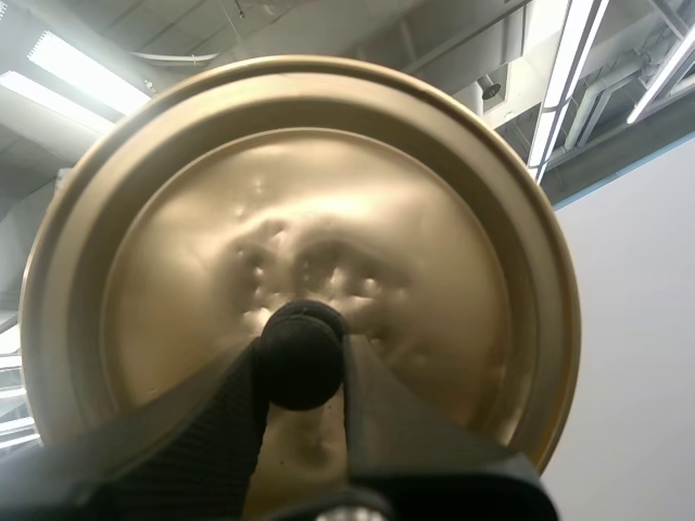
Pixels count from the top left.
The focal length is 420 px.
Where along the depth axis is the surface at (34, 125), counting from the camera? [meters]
2.295

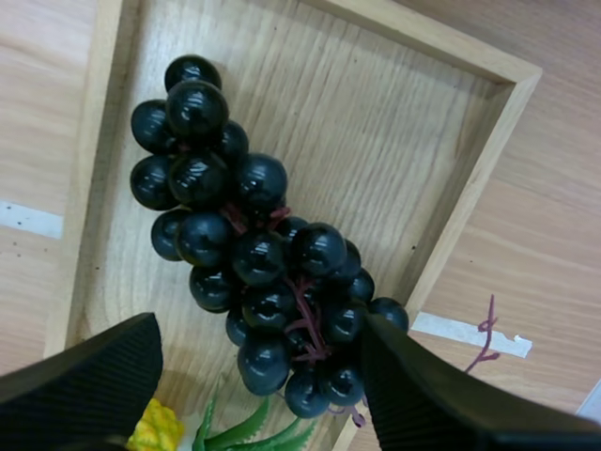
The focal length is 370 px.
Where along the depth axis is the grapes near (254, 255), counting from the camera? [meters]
0.124

